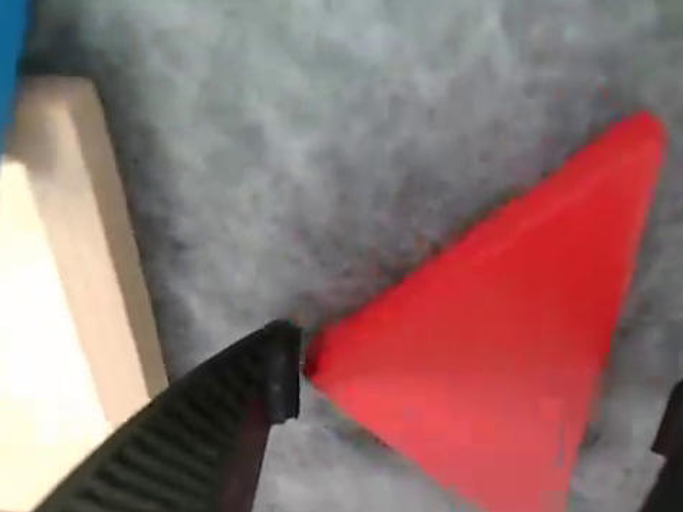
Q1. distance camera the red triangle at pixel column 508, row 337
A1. 10.6 centimeters.

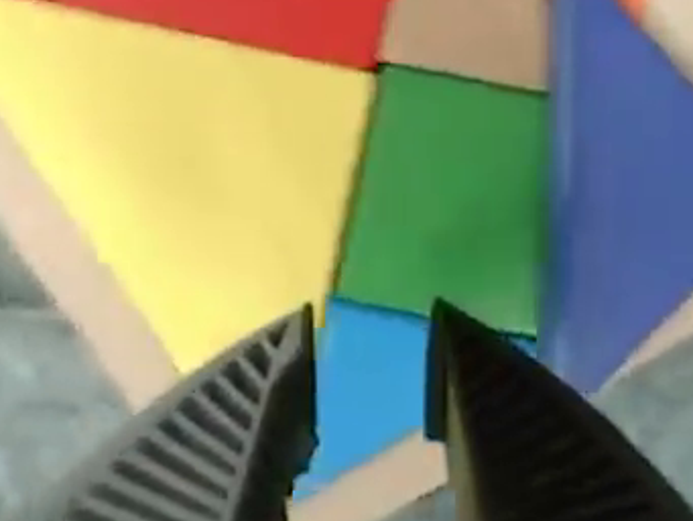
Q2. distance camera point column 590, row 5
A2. 11.4 centimeters.

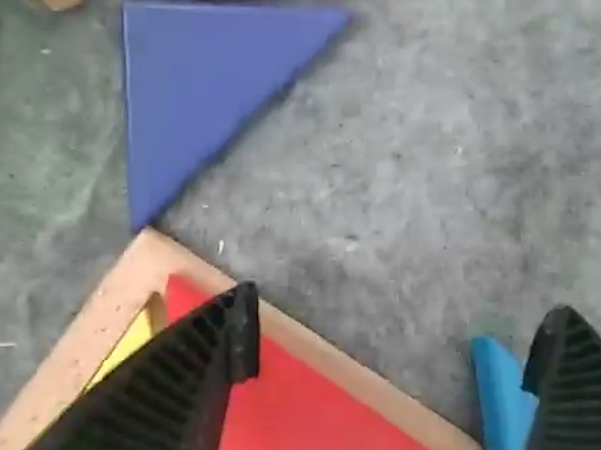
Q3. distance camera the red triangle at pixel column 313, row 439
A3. 15.4 centimeters.

